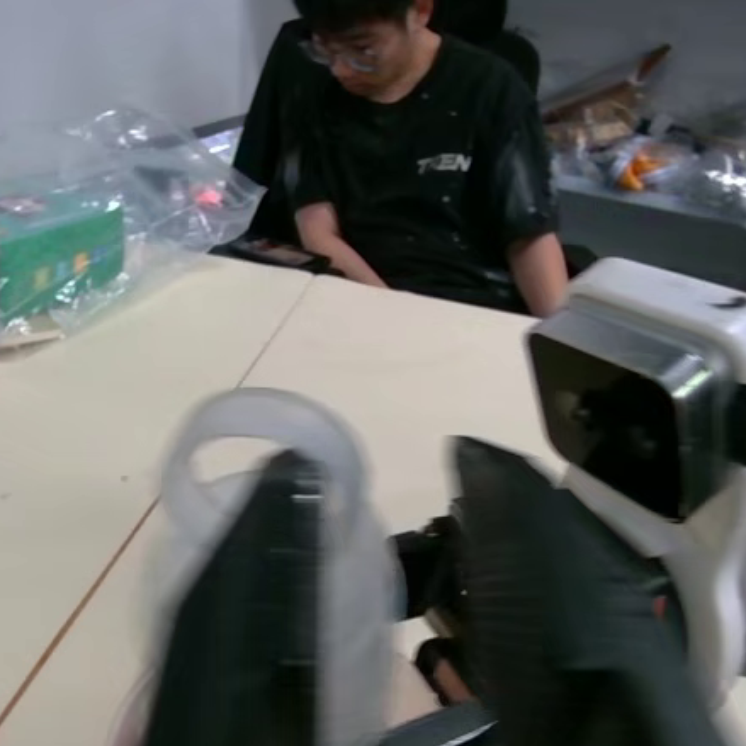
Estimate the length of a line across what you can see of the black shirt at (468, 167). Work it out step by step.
Physical span ≈ 34.1 cm
Edges: (338, 211), (544, 143)
Span in pixels = √((544 - 338)² + (211 - 143)²) = 217 px
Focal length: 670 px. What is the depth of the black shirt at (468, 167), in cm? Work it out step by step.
Distance = focal length × physical span / span in pixels = 670 × 34.1 / 217 = 105.3 cm
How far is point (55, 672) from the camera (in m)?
0.289
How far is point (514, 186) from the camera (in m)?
1.028
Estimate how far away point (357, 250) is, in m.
1.128
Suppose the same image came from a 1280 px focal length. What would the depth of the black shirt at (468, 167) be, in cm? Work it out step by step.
Distance = focal length × physical span / span in pixels = 1280 × 34.1 / 217 = 201.1 cm
